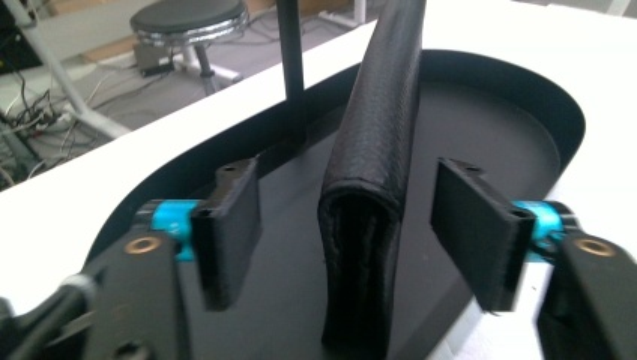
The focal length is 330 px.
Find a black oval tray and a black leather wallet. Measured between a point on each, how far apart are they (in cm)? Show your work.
Black oval tray: at (528, 126), depth ≈ 22.7 cm
Black leather wallet: at (371, 150), depth ≈ 6.6 cm
Offset across the image ≈ 14.0 cm
Depth offset = 22.7 - 6.6 = 16.1 cm
Total distance = √(offset across the image² + depth offset²) = √(14.0² + 16.1²) = 21.3 cm
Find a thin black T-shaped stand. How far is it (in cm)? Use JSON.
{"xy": [290, 51], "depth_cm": 18.4}
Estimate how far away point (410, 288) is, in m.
0.150
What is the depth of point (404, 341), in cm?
13.4
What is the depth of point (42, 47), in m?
1.207
